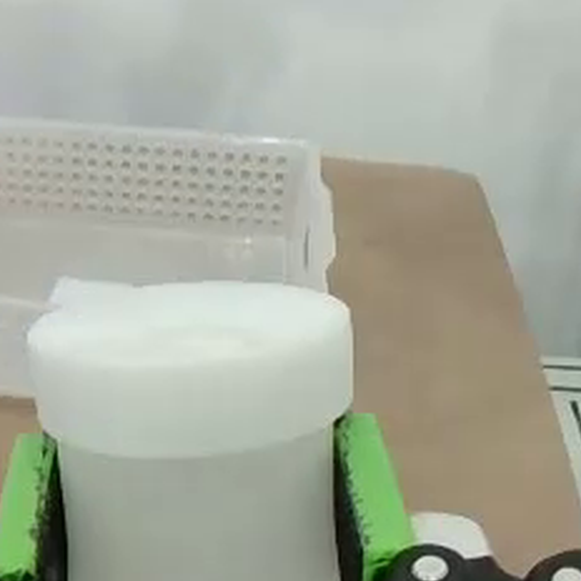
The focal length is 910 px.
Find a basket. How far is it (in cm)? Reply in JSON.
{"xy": [143, 214], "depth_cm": 64.0}
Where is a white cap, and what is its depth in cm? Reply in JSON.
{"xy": [171, 369], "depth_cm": 11.5}
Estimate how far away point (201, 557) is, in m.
0.122
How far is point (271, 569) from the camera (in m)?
0.125
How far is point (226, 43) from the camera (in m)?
1.509
